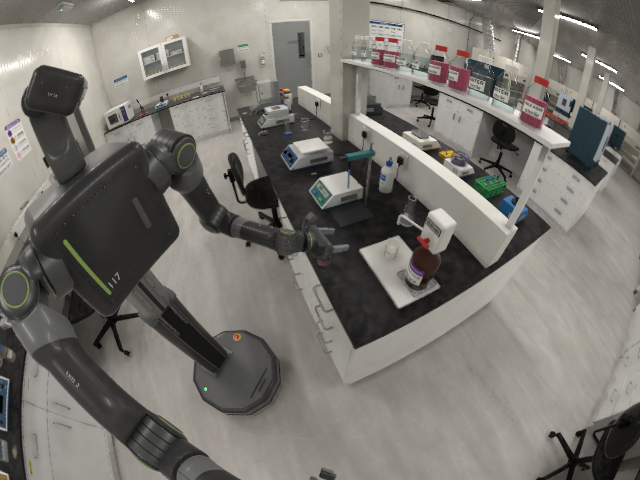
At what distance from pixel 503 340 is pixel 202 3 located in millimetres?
6300

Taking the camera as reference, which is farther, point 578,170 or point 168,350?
point 578,170

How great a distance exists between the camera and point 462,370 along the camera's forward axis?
4.473 ft

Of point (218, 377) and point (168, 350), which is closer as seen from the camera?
point (218, 377)

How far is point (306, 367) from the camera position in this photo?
147.2 cm

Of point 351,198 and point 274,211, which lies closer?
point 351,198

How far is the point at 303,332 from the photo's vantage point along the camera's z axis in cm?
164.7

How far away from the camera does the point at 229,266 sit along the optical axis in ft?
6.765

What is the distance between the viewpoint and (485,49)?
489.1cm

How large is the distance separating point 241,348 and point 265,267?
839mm

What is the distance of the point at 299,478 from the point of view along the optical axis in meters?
0.965

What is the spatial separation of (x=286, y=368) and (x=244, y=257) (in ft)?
3.427

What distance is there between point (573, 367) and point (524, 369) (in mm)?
633

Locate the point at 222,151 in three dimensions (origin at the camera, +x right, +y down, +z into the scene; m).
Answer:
(-1.568, -1.424, 3.671)

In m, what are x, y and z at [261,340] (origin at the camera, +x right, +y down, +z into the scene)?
(-0.338, 0.581, 1.350)

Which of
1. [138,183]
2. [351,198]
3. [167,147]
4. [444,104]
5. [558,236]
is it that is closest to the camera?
[138,183]

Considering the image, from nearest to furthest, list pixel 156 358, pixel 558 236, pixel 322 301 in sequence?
pixel 322 301 < pixel 156 358 < pixel 558 236

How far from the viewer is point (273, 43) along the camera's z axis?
3.868m

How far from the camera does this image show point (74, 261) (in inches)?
11.30

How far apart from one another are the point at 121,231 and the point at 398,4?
6.865 m

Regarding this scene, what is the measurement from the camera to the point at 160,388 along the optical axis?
1298 millimetres

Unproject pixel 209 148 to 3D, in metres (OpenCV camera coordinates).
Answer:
(-1.883, -1.559, 3.812)

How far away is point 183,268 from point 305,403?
1.557 m
